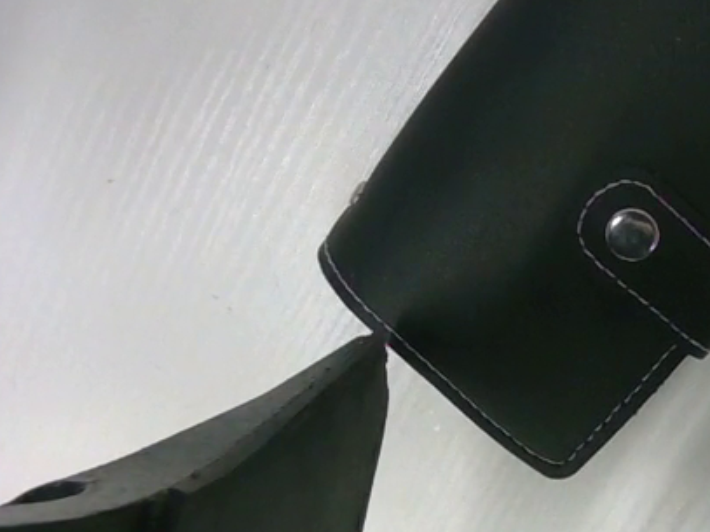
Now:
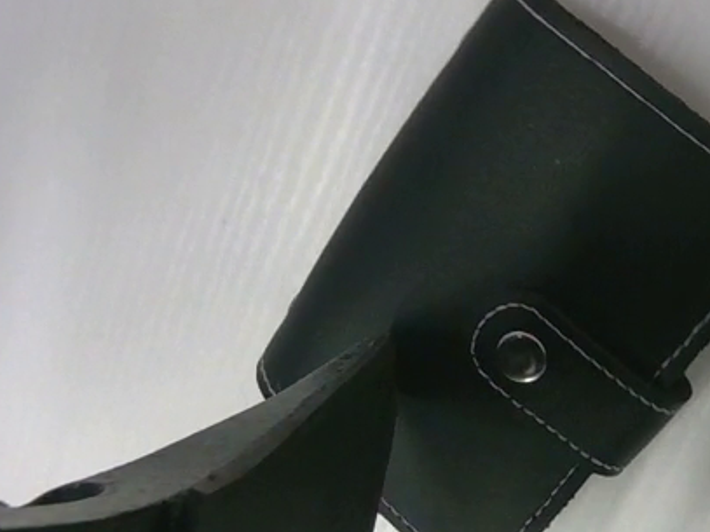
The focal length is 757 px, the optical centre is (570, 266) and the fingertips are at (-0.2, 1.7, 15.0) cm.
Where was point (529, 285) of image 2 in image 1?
[642, 162]
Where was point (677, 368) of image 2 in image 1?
out of view
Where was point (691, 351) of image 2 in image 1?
out of view
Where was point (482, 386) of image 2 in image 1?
[584, 267]
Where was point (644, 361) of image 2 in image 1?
out of view
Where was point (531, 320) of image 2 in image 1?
[644, 197]
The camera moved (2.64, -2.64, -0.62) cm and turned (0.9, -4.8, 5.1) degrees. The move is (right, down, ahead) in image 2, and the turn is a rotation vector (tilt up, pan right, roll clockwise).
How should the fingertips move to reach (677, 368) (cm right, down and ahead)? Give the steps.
Same point in image 1: out of view, so can't triangulate
Estimated depth ≈ 14.0 cm
Right of the camera = (x - centre x) × depth / focal length = (677 - 570) × 14.0 / 757 = 2.0 cm
Down from the camera = (y - centre y) × depth / focal length = (368 - 266) × 14.0 / 757 = 1.9 cm
Offset = (right, down, depth) - fingertips = (2.0, 1.9, 14.0) - (-0.2, 1.7, 15.0) = (2.2, 0.2, -1.0) cm
Is that point where the fingertips would close? maybe
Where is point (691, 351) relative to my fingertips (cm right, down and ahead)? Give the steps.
Same point in image 1: out of view, so can't triangulate
Estimated depth ≈ 13.8 cm
Right of the camera = (x - centre x) × depth / focal length = (691 - 570) × 13.8 / 757 = 2.2 cm
Down from the camera = (y - centre y) × depth / focal length = (351 - 266) × 13.8 / 757 = 1.5 cm
Offset = (right, down, depth) - fingertips = (2.2, 1.5, 13.8) - (-0.2, 1.7, 15.0) = (2.4, -0.2, -1.2) cm
Is that point where the fingertips would close? maybe
